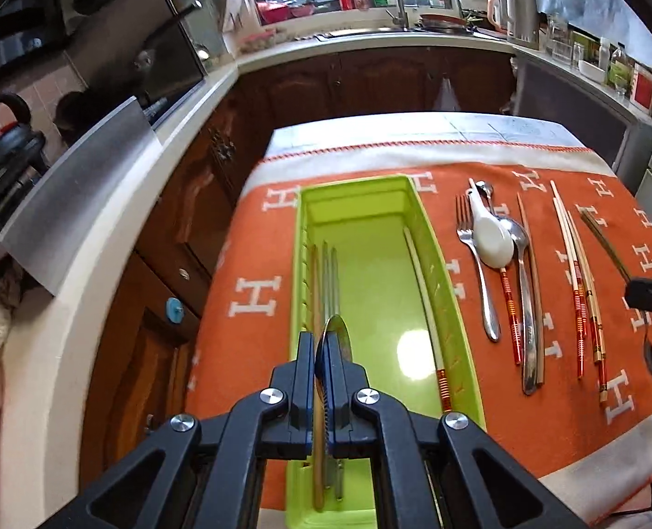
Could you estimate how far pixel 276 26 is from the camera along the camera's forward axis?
1039 mm

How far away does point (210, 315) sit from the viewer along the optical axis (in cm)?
27.7

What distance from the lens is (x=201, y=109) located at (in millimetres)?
485

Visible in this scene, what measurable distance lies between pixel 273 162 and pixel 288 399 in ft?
1.35

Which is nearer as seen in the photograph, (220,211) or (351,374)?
(351,374)

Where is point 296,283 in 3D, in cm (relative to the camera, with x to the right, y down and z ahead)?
(-2.3, 1.4, 21.8)

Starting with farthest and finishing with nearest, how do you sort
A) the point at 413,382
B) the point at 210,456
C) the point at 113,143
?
the point at 113,143 → the point at 413,382 → the point at 210,456

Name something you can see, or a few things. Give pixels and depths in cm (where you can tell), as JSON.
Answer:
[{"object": "green tray", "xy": [426, 233], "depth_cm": 23.5}, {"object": "steel spoon", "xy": [338, 324]}]

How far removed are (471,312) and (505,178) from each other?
22.2 cm

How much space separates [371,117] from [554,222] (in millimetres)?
385

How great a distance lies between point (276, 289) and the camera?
0.27 m

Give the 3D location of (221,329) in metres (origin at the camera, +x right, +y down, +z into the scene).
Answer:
(-0.099, 0.062, 0.253)

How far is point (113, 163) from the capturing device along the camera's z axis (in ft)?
0.98

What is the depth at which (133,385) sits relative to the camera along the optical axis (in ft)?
0.83

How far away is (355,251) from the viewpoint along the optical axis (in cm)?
28.7

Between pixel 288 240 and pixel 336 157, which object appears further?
pixel 336 157

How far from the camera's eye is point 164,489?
0.04 meters

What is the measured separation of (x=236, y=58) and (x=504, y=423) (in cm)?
133.8
